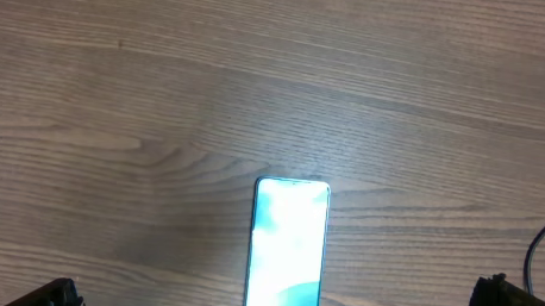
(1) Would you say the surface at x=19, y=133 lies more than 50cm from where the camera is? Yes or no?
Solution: no
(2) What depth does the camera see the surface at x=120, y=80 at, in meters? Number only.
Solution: 0.392
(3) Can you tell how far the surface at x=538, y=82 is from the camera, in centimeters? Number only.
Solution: 43.8
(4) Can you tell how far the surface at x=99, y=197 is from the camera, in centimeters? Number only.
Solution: 38.1
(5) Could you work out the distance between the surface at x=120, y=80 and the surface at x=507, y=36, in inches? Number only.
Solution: 16.8
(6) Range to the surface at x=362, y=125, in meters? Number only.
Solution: 0.414
